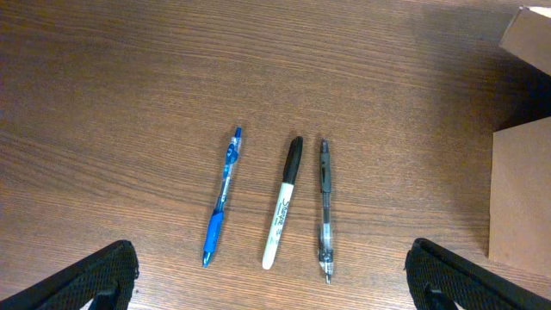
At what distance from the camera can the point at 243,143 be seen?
29.9 cm

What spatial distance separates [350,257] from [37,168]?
342 mm

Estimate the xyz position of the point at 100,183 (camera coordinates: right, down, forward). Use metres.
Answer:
(-0.185, 0.030, 0.292)

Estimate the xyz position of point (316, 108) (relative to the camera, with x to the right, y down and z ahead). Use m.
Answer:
(0.044, -0.052, 0.305)

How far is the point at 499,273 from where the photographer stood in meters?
0.279

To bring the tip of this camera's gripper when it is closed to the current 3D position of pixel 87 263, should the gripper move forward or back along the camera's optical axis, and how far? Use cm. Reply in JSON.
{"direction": "back", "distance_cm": 2.1}

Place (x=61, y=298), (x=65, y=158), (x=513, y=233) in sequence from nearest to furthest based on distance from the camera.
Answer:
1. (x=61, y=298)
2. (x=513, y=233)
3. (x=65, y=158)

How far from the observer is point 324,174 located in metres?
0.287

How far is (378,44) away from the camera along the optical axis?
317mm

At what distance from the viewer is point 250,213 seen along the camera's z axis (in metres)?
0.288

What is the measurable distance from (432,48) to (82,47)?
0.400 metres

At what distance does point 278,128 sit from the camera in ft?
0.988

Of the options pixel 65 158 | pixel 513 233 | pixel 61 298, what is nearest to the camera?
pixel 61 298

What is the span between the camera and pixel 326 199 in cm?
28.6

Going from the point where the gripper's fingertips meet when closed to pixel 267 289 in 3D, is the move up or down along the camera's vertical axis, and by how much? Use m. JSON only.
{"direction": "down", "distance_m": 0.100}

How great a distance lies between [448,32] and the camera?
1.047 feet

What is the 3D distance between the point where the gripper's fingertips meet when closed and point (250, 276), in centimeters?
20.5

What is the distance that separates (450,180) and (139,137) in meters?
0.335

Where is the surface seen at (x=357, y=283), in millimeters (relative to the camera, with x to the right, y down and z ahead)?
(81, 128, 278)

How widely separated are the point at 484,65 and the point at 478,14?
0.064m

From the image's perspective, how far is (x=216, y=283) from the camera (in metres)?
0.277

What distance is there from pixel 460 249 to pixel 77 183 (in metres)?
0.402

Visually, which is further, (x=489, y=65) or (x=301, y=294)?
(x=489, y=65)

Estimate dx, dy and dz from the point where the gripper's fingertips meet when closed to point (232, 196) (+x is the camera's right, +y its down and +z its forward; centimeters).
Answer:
(-4.5, 0.9, 19.5)

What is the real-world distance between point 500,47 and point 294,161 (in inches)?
10.73

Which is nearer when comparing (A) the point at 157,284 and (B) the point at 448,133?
(A) the point at 157,284
